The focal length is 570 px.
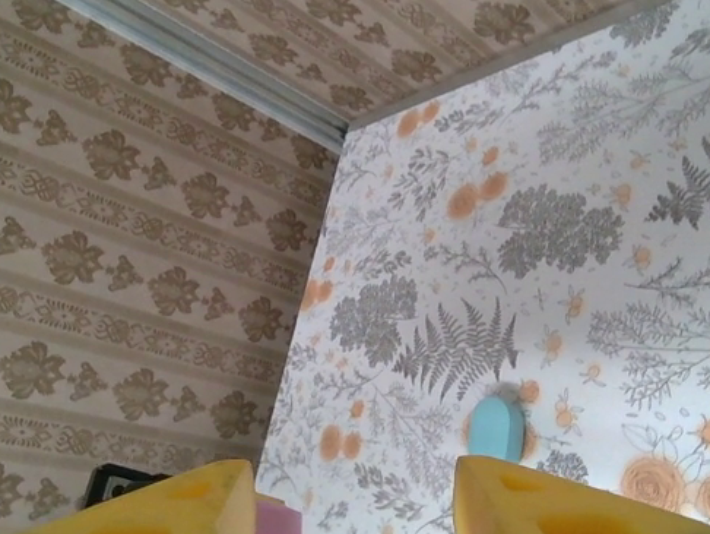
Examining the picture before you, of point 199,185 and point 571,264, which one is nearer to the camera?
point 571,264

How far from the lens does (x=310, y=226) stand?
0.906 meters

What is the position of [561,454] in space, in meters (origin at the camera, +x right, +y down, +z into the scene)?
(0.154, 0.140, 0.426)

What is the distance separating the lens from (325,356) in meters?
0.716

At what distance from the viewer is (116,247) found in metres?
0.732

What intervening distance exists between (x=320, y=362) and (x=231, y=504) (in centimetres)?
64.5

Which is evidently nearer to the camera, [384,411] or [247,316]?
[384,411]

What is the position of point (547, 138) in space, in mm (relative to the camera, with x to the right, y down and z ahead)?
(182, -122, 542)

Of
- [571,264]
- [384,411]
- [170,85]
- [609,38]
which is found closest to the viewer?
[571,264]

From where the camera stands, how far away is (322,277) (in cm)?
78.2

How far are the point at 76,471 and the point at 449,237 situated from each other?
53.1 centimetres

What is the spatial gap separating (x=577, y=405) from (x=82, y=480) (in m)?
0.592

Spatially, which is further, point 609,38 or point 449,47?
point 449,47

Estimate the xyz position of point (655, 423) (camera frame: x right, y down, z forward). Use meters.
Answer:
(0.201, 0.104, 0.381)

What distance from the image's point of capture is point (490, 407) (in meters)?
0.462

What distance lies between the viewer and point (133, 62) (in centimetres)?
75.5

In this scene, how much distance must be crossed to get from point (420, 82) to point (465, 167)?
0.674 ft

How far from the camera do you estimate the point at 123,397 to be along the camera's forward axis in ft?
2.390

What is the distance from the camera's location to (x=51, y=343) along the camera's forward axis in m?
0.684

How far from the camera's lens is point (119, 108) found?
74.2cm

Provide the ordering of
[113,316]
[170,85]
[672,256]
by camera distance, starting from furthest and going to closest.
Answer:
[170,85], [113,316], [672,256]

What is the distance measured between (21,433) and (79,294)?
174 millimetres

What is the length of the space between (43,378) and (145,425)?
0.141 meters
